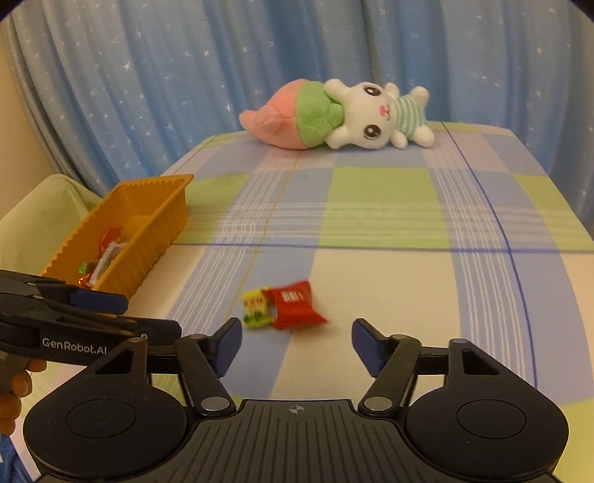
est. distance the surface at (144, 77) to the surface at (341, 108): 0.686 m
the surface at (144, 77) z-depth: 0.649 m
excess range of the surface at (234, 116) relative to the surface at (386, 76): 0.185 m
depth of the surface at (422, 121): 0.414 m
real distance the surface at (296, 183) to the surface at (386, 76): 0.382 m
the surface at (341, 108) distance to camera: 0.420 m
